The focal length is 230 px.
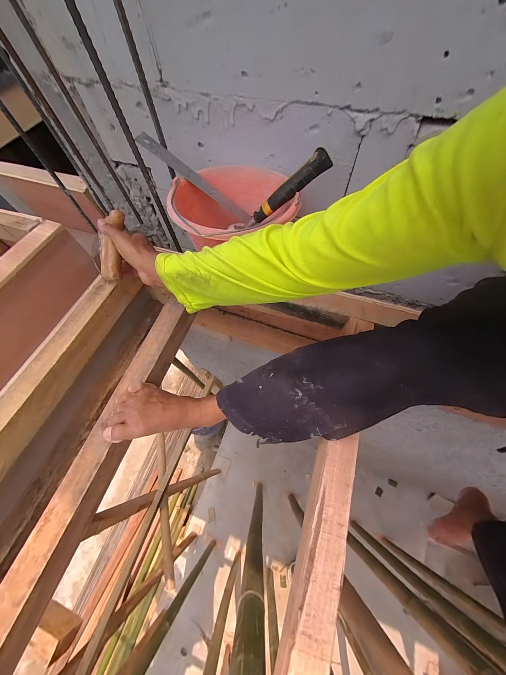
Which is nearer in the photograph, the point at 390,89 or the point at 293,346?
the point at 390,89

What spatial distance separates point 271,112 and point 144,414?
1.863 feet

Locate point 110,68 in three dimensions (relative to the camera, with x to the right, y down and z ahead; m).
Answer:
(-0.267, -0.503, 0.434)

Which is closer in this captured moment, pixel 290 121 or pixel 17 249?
pixel 290 121

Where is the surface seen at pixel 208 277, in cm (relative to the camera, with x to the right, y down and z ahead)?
(-6.3, -8.5, 32.9)

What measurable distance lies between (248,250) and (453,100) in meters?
0.374

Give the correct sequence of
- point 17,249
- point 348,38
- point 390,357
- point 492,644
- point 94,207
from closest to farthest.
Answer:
point 390,357 → point 348,38 → point 17,249 → point 94,207 → point 492,644

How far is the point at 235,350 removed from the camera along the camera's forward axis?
1075mm

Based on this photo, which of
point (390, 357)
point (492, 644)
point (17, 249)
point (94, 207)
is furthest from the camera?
point (492, 644)

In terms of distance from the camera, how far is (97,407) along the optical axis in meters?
0.621

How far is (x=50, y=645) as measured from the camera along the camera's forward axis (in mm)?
471

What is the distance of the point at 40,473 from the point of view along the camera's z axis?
54.3cm

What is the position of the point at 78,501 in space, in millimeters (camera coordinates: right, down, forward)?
(-266, 250, 353)

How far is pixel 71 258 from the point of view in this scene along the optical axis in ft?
2.296

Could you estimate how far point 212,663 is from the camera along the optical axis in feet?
4.535

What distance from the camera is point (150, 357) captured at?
1.490ft

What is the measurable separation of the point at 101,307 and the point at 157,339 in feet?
0.599

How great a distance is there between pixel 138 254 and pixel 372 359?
0.374 m

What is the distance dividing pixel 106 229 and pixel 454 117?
22.15 inches

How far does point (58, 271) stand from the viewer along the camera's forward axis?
67.3 cm

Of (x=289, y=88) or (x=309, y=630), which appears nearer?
(x=309, y=630)

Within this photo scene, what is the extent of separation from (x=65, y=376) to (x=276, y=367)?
0.461 m

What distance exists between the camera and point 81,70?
1.466ft
